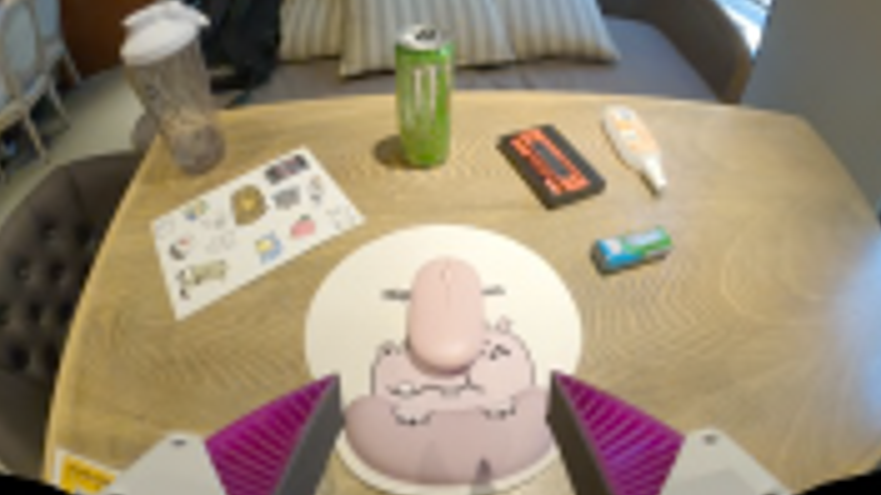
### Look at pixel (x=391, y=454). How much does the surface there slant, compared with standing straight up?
73 deg

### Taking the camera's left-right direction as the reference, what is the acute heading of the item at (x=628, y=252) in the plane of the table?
15 deg

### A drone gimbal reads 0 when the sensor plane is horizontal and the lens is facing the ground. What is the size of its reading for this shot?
38 deg

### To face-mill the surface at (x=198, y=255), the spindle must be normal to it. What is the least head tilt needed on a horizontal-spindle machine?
89 deg

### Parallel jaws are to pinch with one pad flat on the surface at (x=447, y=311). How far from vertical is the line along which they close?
4 deg

